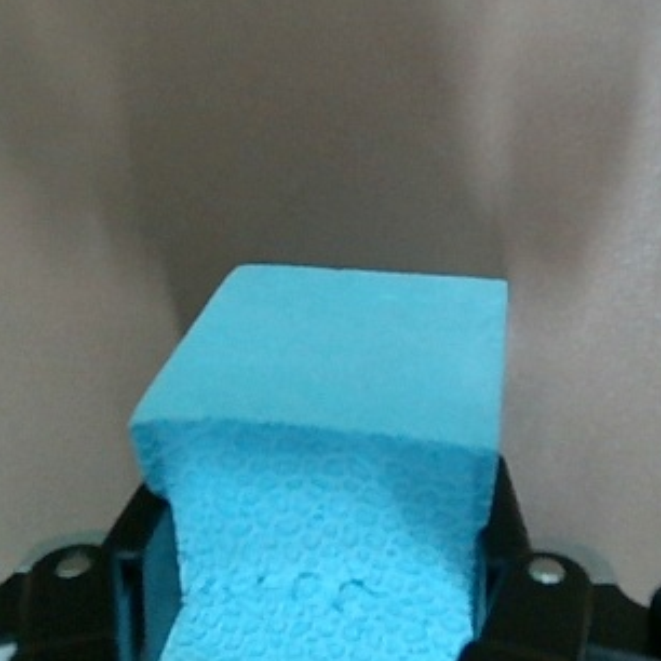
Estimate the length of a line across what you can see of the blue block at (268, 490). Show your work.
True size ≈ 5.3 cm
Endpoints: (148, 483), (489, 503)
Apparent size = √((489 - 148)² + (503 - 483)²) = 342 px
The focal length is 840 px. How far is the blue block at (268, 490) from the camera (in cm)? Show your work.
Distance from the camera = focal length × true size / apparent size = 840 × 5.3 / 342 = 13.0 cm
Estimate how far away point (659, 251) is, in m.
0.17
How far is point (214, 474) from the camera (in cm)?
12.8
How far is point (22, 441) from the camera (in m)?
0.21
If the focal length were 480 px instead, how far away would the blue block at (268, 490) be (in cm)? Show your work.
Distance from the camera = focal length × true size / apparent size = 480 × 5.3 / 342 = 7.4 cm
